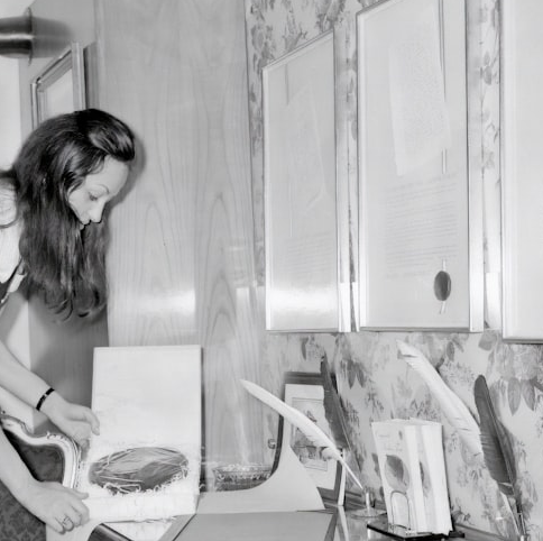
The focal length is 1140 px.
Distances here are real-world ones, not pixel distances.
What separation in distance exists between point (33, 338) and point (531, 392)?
242 centimetres

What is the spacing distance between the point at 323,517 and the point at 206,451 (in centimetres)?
78

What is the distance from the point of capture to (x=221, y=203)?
298 centimetres

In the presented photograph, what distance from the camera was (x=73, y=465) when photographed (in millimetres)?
2571

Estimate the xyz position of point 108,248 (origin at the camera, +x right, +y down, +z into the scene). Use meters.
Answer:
(-0.42, -0.06, 2.90)

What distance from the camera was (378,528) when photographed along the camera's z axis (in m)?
2.08

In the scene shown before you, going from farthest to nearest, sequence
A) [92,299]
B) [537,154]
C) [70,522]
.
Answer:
[92,299] > [70,522] > [537,154]

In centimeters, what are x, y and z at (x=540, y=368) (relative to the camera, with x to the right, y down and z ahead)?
(44, 16, 188)

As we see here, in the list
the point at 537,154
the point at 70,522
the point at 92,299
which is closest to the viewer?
the point at 537,154

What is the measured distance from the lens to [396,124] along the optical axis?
228cm

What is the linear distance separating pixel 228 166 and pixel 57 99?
785 mm

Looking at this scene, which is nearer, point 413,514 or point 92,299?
point 413,514

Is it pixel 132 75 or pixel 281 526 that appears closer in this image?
pixel 281 526

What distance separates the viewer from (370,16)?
94.0 inches

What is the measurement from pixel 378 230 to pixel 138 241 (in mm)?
782

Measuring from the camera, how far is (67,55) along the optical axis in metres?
3.19

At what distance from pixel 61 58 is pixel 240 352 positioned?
102 cm

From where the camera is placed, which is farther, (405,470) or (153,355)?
(153,355)

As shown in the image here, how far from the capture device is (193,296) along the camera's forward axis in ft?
9.68

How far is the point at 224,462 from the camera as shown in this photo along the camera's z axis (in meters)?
2.91

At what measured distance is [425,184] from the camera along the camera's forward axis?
2.18 m

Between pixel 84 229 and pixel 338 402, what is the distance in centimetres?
67

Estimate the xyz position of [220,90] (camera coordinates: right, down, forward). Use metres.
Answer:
(-0.13, -0.47, 2.99)
